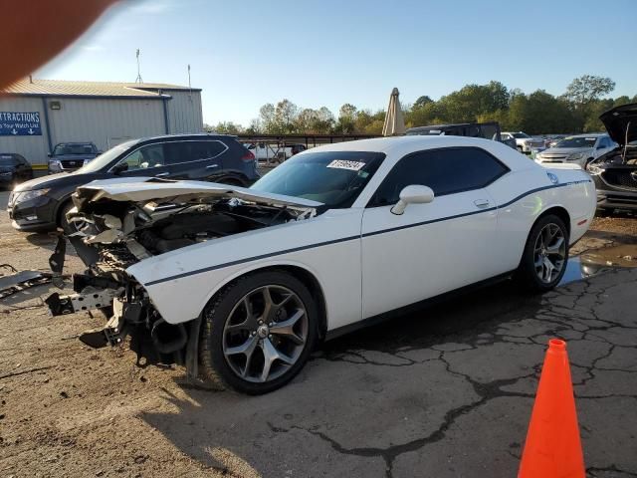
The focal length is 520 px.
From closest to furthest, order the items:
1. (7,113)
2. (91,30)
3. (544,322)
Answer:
(91,30) → (7,113) → (544,322)

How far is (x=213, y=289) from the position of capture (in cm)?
291

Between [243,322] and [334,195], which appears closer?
[243,322]

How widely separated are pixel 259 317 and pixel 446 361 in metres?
1.34

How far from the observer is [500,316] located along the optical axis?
4449 mm

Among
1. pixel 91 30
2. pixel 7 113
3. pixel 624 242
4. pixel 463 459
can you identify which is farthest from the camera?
pixel 624 242

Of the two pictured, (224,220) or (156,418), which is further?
(224,220)

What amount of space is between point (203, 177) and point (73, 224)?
17.1 feet

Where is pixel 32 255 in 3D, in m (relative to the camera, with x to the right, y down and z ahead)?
(-3.99, 0.23, 7.20)

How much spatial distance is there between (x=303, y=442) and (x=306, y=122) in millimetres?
55891

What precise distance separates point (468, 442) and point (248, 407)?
1.23 meters

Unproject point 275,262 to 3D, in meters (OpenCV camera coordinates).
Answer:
(-0.26, 0.14, 3.11)

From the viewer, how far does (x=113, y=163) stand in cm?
830

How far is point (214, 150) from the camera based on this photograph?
368 inches

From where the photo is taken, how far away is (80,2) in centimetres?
76

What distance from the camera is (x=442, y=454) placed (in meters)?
2.49

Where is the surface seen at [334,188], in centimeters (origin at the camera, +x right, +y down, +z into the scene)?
(12, -37, 384)

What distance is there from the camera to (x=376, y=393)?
10.2 feet

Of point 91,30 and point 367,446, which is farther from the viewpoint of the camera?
point 367,446

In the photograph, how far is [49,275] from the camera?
3576 millimetres

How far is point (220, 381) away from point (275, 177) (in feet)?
6.78

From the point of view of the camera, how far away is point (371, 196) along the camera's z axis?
3668 mm

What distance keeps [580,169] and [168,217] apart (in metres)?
4.32
